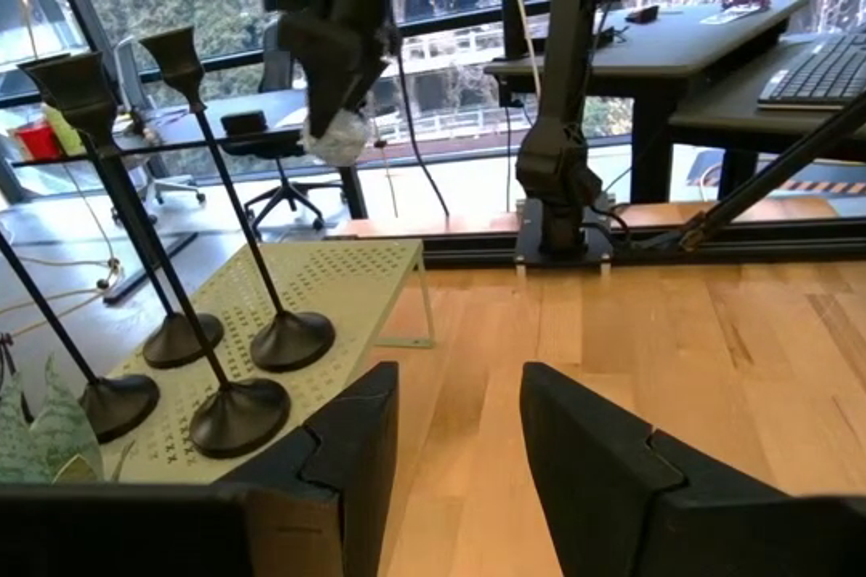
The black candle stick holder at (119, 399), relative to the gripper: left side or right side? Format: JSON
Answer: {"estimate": "left"}
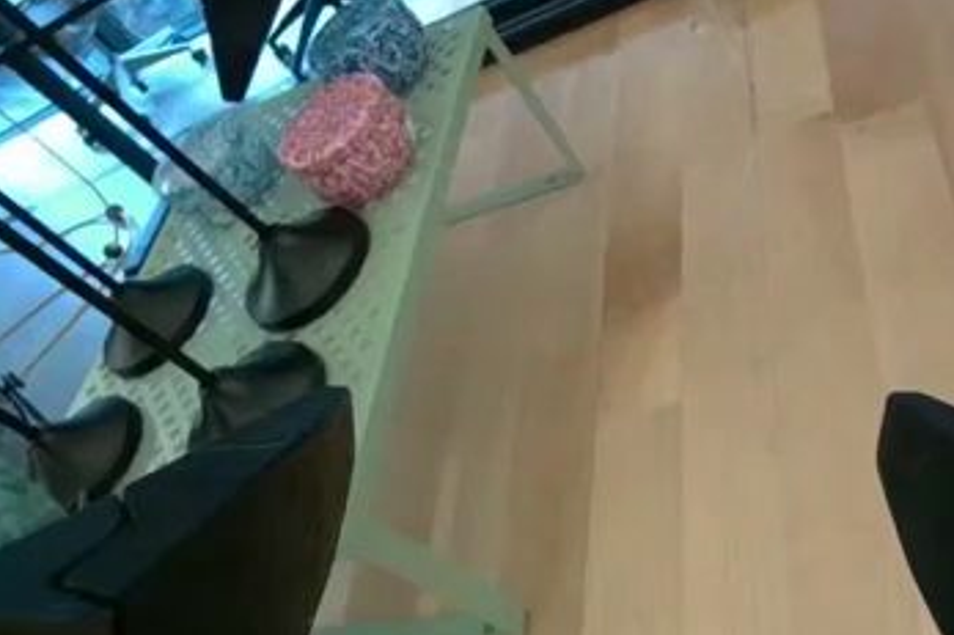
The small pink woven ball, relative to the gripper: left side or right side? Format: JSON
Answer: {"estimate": "left"}
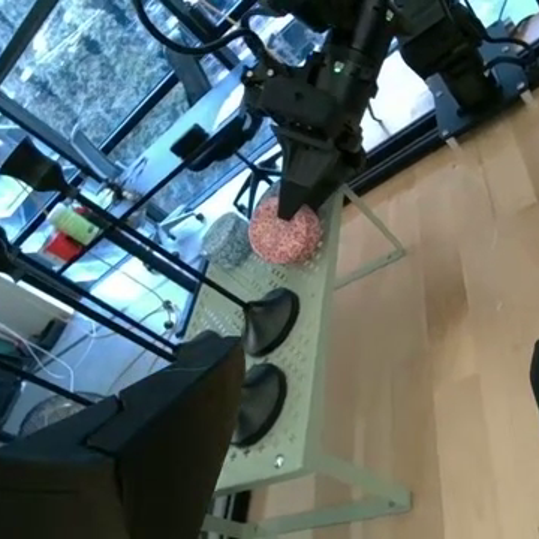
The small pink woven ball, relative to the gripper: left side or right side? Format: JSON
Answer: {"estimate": "left"}
